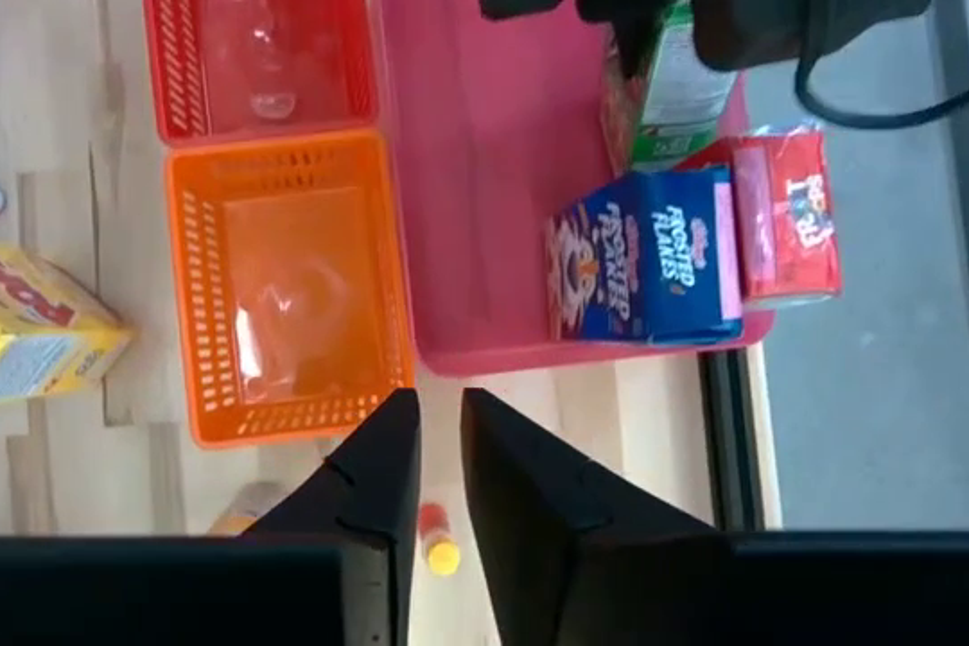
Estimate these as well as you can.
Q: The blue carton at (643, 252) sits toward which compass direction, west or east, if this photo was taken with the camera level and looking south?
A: west
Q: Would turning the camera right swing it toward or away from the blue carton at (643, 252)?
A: toward
